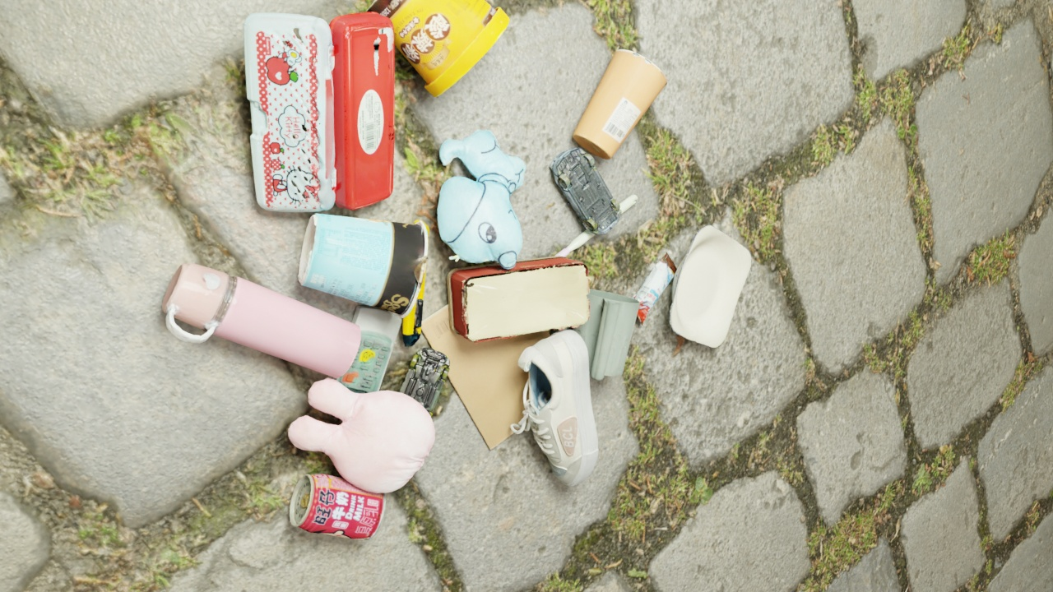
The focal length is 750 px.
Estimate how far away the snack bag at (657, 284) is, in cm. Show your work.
Edge pixels: (674, 261), (637, 317)
Physical span across the view: about 9.6 cm
Apparent span = sqrt((674 - 637)^2 + (317 - 261)^2) = 67 px
Depth = focal length * physical span / apparent span = 750 * 9.6 / 67 = 107.5 cm
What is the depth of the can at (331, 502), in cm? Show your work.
Edge pixels: (291, 498), (381, 516)
Physical span across the view: about 10.9 cm
Apparent span = sqrt((381 - 291)^2 + (516 - 498)^2) = 92 px
Depth = focal length * physical span / apparent span = 750 * 10.9 / 92 = 88.9 cm
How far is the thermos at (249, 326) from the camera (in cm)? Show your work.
Edge pixels: (166, 290), (357, 354)
Physical span across the view: about 21.4 cm
Apparent span = sqrt((357 - 166)^2 + (354 - 290)^2) = 201 px
Depth = focal length * physical span / apparent span = 750 * 21.4 / 201 = 79.9 cm
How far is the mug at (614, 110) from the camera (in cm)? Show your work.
Edge pixels: (644, 56), (592, 155)
Physical span across the view: about 14.3 cm
Apparent span = sqrt((644 - 592)^2 + (155 - 56)^2) = 112 px
Depth = focal length * physical span / apparent span = 750 * 14.3 / 112 = 95.8 cm
